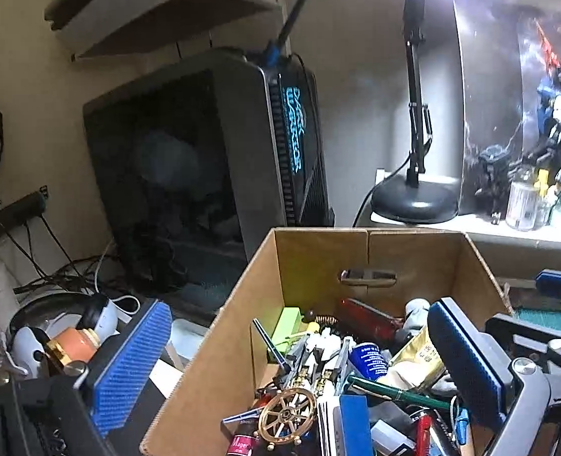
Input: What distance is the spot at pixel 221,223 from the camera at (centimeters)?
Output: Approximately 49.9 centimeters.
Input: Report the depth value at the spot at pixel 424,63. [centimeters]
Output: That's 45.9 centimeters.
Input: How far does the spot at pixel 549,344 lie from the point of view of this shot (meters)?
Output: Depth: 0.093 meters.
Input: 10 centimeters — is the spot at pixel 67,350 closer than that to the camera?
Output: no
